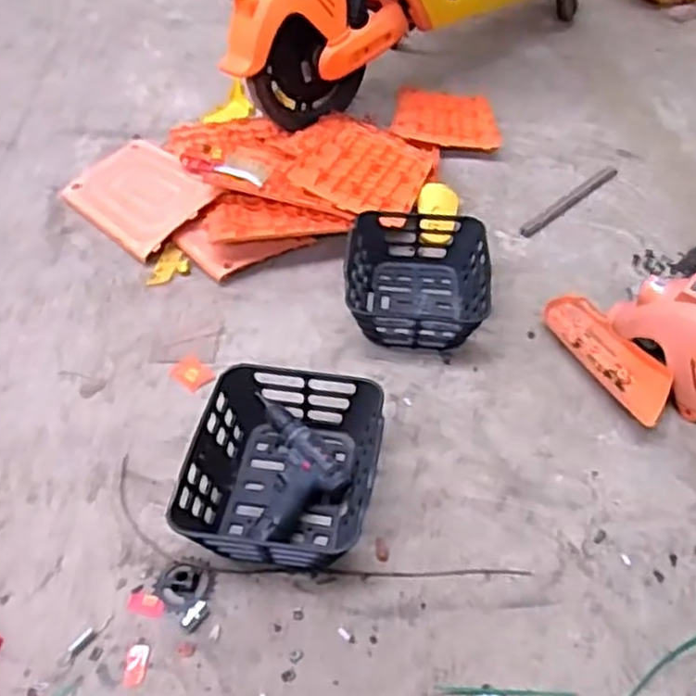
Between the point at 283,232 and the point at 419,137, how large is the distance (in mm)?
587

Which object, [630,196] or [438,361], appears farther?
[630,196]

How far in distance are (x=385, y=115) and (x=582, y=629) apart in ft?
5.418

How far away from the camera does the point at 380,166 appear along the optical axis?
1.834 metres

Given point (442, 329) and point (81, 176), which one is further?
point (81, 176)

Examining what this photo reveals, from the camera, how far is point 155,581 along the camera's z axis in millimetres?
1093

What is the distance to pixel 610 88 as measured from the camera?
2.447 m

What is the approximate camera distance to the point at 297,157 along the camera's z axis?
1.832 m

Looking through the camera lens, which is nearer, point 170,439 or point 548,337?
point 170,439

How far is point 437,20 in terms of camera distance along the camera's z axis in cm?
217.1

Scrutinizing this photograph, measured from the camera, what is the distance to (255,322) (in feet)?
4.990

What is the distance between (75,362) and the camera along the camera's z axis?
4.721ft

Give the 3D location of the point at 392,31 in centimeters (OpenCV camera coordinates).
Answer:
(12.6, -87.3, 202.9)

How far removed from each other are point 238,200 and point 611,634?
123.5cm

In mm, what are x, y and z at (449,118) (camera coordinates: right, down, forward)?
(299, -675, 2135)

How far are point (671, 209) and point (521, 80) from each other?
84.4 centimetres

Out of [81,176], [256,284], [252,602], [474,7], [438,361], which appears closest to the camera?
[252,602]

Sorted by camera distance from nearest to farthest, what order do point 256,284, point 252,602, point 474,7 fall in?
point 252,602, point 256,284, point 474,7

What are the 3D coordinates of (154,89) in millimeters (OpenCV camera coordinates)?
(-601, -805, 2339)

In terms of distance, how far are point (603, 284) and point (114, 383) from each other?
108.5 cm

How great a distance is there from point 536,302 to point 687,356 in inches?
15.12

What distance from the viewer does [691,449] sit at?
1301 mm

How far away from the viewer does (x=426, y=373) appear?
1.440 metres
